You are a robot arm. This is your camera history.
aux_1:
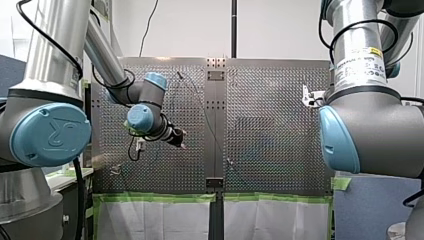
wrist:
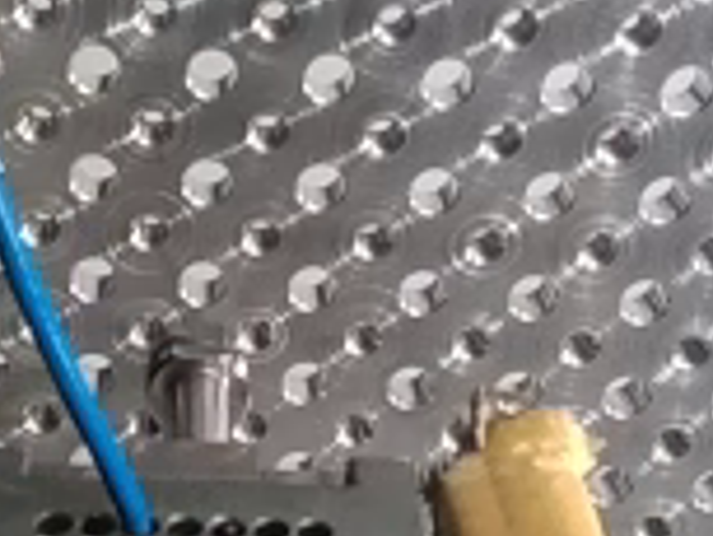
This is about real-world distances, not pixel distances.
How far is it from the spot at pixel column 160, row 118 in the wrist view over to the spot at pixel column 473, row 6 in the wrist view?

Approximately 5.6 centimeters.

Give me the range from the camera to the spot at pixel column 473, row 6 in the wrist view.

Roughly 23.6 centimeters from the viewpoint.

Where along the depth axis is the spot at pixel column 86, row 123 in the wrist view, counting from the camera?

Looks like 23.8 centimeters.

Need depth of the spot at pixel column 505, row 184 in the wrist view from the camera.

The depth is 25.1 centimeters.

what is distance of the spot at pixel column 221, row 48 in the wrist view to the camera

Roughly 23.5 centimeters from the viewpoint.

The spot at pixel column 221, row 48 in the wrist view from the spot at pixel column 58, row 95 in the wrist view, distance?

Approximately 2.9 centimeters.

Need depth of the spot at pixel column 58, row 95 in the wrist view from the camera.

Its depth is about 23.6 centimeters.

